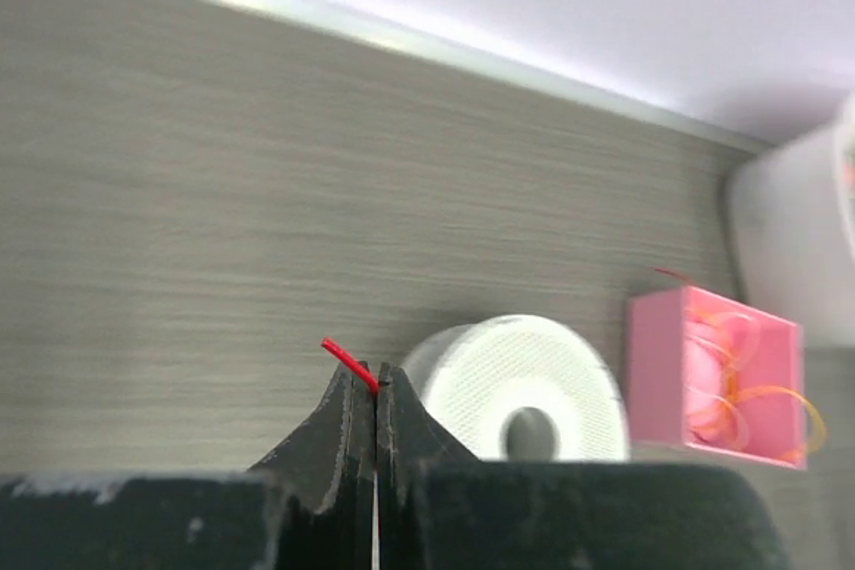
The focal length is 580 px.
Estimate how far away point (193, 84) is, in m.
0.442
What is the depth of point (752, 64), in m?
0.610
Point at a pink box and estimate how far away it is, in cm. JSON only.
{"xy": [670, 340], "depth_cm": 54.1}
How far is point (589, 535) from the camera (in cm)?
3.2
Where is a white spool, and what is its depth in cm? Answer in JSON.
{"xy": [477, 374], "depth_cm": 43.0}
